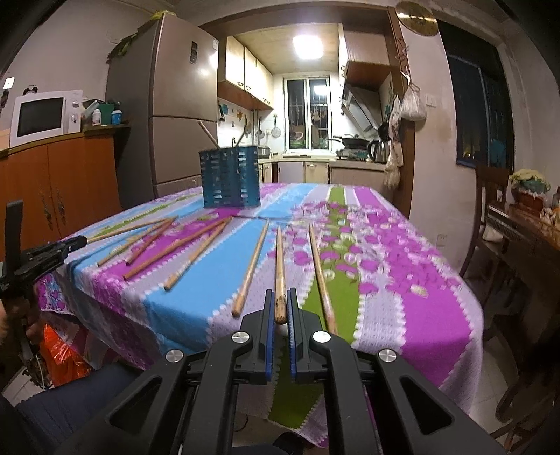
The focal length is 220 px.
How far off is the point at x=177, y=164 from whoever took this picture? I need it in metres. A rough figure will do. The depth of the point at x=177, y=164 is 1.01 metres.
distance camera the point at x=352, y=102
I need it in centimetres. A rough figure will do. The distance between the lens and the point at x=352, y=102 is 203 centimetres.
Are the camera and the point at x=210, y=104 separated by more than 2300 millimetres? nope
